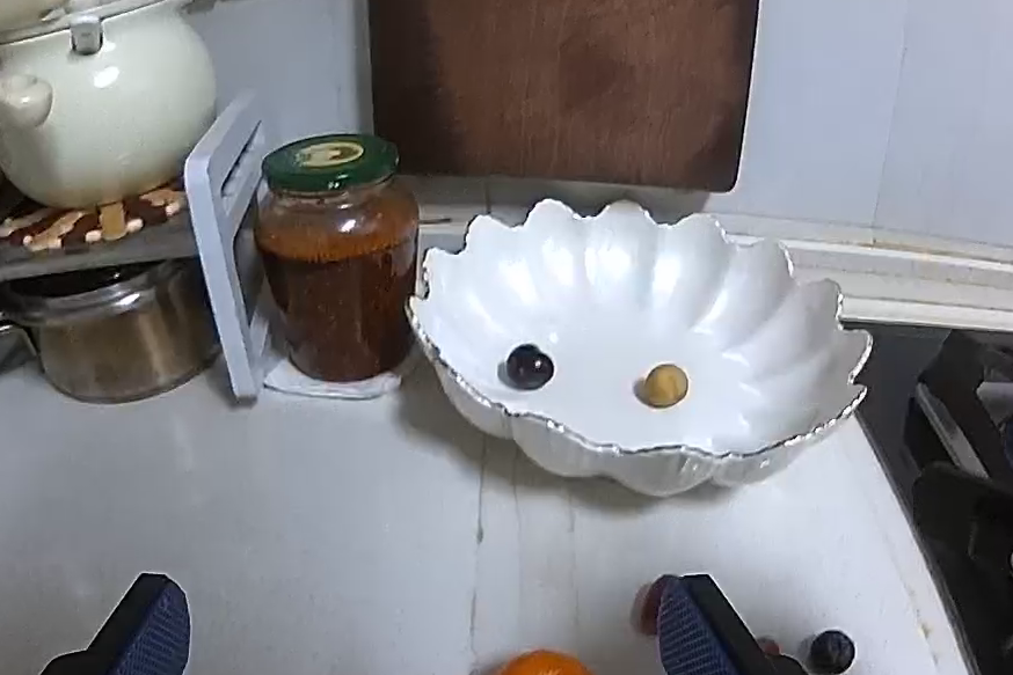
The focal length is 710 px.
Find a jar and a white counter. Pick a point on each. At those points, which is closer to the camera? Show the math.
Jar: pixel (336, 262), depth ≈ 40.7 cm
White counter: pixel (224, 557), depth ≈ 36.0 cm
Comparison: 36.0 < 40.7
Answer: white counter
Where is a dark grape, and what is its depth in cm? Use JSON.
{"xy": [527, 366], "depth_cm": 43.3}
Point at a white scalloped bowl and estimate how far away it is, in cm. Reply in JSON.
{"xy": [722, 302], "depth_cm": 49.2}
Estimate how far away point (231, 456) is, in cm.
42.4
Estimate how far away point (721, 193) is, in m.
0.520
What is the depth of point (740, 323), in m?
0.479
